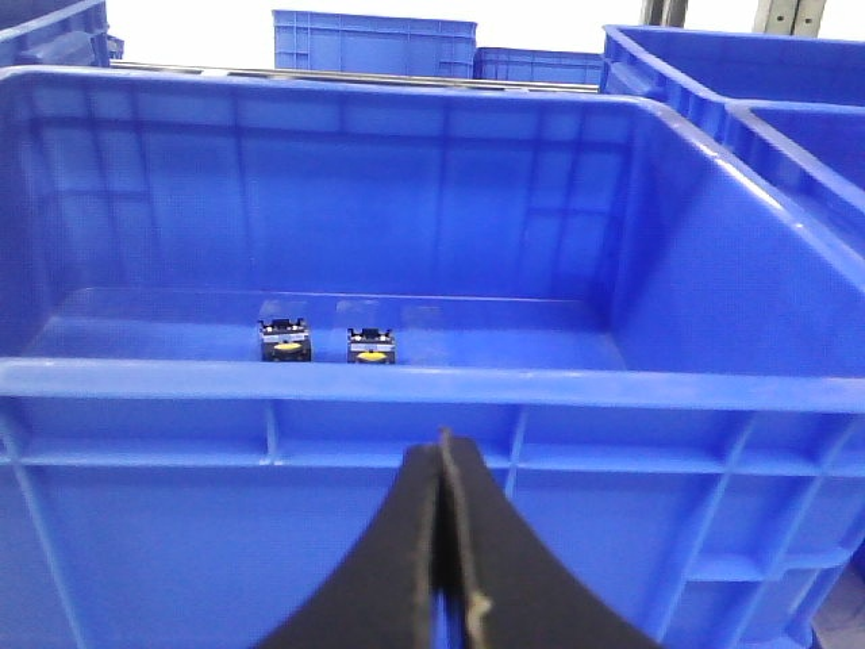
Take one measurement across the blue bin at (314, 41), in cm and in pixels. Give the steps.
Real size: about 41.2 cm
Edge pixels: (276, 38), (473, 50)
Size in the image = sqrt((473 - 276)^2 + (50 - 38)^2) = 197 px
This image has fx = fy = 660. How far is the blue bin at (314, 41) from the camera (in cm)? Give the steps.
Distance from the camera = focal length * real size / size in the image = 660 * 41.2 / 197 = 138.0 cm
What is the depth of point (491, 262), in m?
0.506
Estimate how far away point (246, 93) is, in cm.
43.1
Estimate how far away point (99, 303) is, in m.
0.483
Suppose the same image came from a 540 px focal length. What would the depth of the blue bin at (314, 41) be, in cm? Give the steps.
Distance from the camera = focal length * real size / size in the image = 540 * 41.2 / 197 = 112.9 cm
